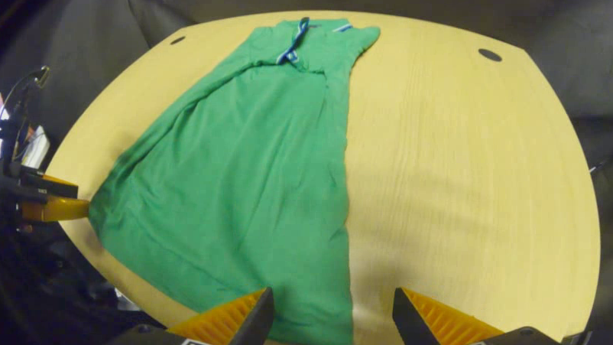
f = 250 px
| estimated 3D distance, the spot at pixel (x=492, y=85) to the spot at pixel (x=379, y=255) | 35 centimeters |
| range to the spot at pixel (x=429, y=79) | 30 centimeters |
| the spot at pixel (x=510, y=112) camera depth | 24 centimeters |
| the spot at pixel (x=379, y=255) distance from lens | 17 centimeters |
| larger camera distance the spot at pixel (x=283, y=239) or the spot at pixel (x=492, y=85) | the spot at pixel (x=492, y=85) |
